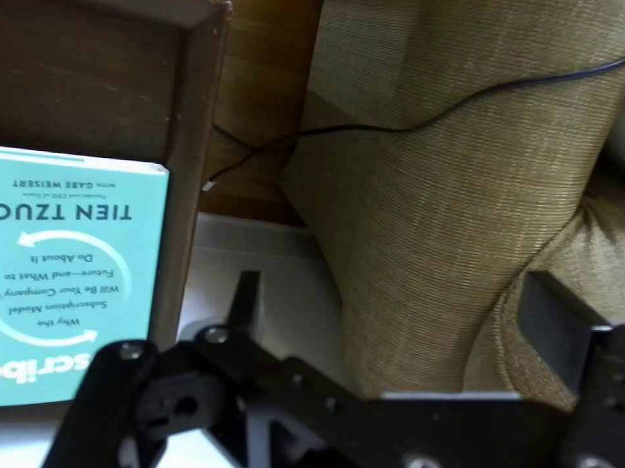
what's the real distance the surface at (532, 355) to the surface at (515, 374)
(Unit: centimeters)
2.4 centimeters.
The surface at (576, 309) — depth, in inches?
5.2 inches.
